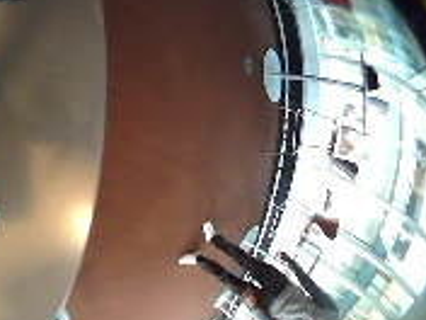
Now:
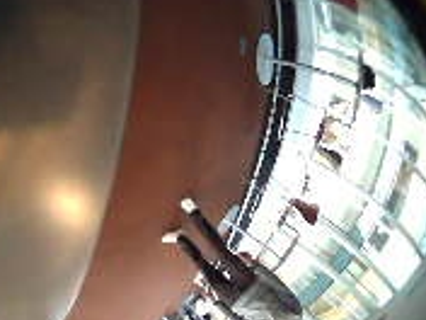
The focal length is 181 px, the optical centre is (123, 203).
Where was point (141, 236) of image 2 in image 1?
[159, 257]
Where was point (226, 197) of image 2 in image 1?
[245, 218]
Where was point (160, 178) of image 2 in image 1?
[176, 199]
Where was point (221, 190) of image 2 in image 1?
[240, 210]
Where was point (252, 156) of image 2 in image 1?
[269, 175]
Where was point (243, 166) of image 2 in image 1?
[261, 185]
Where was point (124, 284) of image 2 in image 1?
[142, 306]
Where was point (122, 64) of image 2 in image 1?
[97, 109]
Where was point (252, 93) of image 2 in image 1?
[263, 110]
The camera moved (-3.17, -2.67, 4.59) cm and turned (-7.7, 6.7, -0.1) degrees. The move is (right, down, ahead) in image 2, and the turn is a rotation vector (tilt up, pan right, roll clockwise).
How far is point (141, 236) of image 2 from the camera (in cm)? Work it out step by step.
In image 1: (159, 257)
Lens distortion: small
Without the rotation = (159, 257) rotated by (7.7, -6.7, 0.1) degrees = (137, 231)
Parallax in y = 231 - 236 = -5 px, too small to triangulate
Depth ≈ 159.2 cm
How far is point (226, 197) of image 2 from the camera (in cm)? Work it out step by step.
In image 1: (245, 218)
Lens distortion: too large to triangulate
Depth ≈ 226.8 cm
